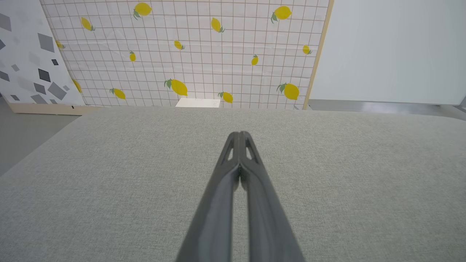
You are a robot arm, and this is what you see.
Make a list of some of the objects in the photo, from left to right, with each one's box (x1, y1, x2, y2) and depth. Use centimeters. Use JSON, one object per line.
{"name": "lemon print panel", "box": [164, 79, 187, 96], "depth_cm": 93.5}
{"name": "white panel", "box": [175, 98, 221, 108], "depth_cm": 94.2}
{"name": "lemon print panel", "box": [211, 18, 225, 33], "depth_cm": 76.1}
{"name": "lemon print panel", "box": [218, 92, 233, 103], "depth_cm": 95.2}
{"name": "lemon print panel", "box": [270, 6, 292, 23], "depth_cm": 72.8}
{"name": "lemon print panel", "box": [277, 83, 299, 100], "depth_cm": 91.5}
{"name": "white panel", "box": [310, 0, 466, 104], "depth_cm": 92.0}

